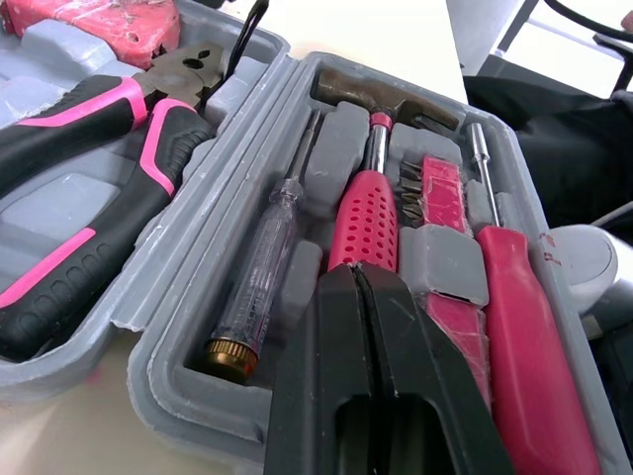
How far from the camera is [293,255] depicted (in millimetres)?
116

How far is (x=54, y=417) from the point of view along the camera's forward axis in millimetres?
81

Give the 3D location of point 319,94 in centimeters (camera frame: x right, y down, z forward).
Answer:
(0.0, -6.9, 18.3)

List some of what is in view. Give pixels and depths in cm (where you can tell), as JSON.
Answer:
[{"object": "pink hammer handle", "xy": [367, 214], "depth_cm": 12.7}, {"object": "clear screwdriver", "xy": [259, 281]}]

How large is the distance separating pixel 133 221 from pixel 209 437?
5.9 centimetres

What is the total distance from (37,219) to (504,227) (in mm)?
155

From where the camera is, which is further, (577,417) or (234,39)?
(234,39)

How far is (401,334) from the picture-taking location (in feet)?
0.21

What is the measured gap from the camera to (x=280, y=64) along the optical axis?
0.586 feet

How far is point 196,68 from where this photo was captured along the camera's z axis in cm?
16.1

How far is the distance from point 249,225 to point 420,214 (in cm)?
6.2

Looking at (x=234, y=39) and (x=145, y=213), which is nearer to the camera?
(x=145, y=213)

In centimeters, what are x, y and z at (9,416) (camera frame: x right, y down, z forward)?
(-6.5, 3.7, 7.9)

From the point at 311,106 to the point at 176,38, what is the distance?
74mm

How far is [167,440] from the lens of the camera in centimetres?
7.3

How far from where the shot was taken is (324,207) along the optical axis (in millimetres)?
140

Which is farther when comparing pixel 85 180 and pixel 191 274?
pixel 85 180

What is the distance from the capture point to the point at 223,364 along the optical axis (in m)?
0.09
